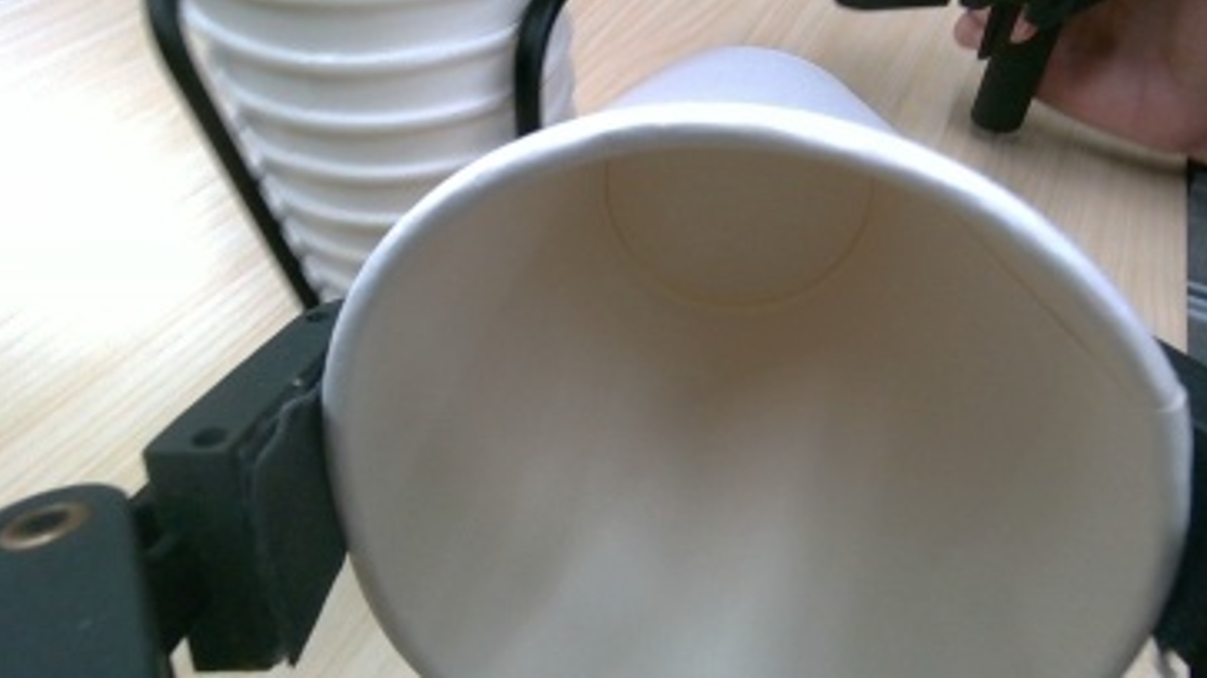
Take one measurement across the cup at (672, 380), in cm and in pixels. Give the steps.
Actual span ≈ 7.5 cm
Opposite edges: (327, 380), (1175, 380)
Span in the image = 1175 - 327 = 848 px
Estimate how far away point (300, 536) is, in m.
0.069
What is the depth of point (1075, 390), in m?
0.072
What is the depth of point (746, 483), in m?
0.111
